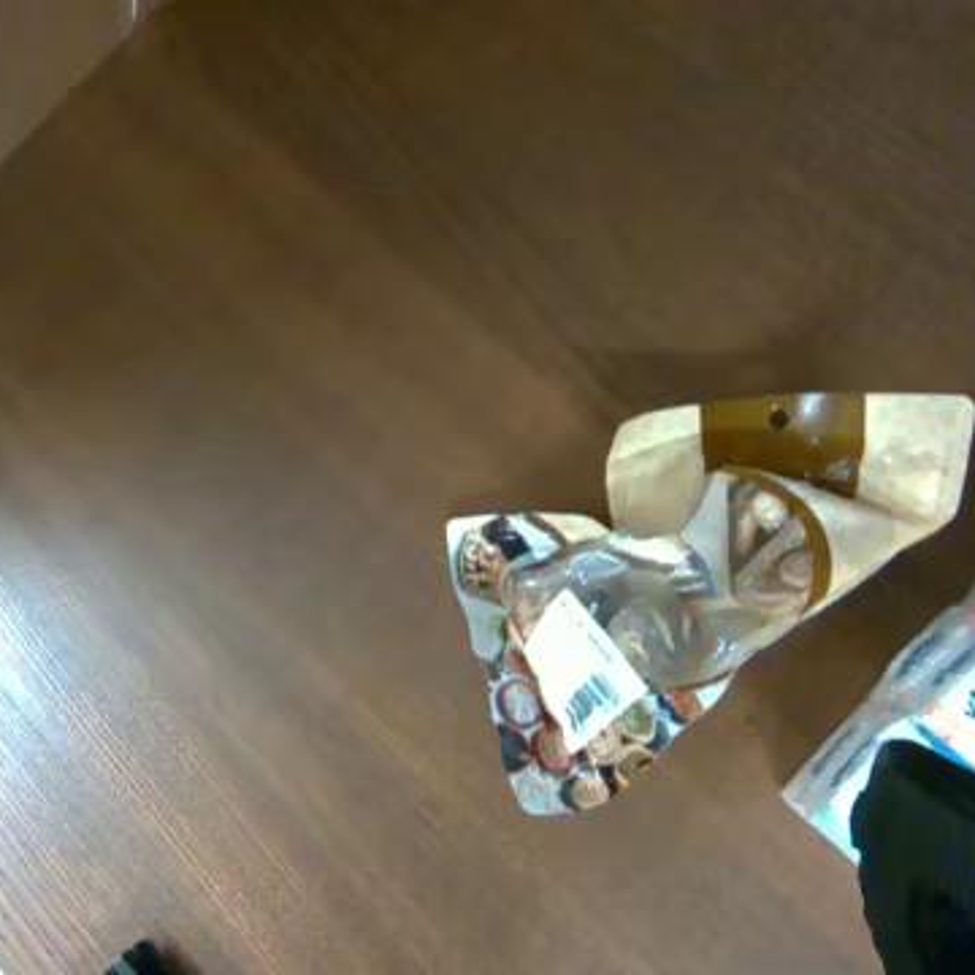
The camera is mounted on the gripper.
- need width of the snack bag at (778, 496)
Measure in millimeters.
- I'd put it at 105 mm.
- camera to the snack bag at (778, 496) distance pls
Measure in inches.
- It's about 13.7 in away.
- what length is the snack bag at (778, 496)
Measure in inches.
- Roughly 8.1 in at its longest.
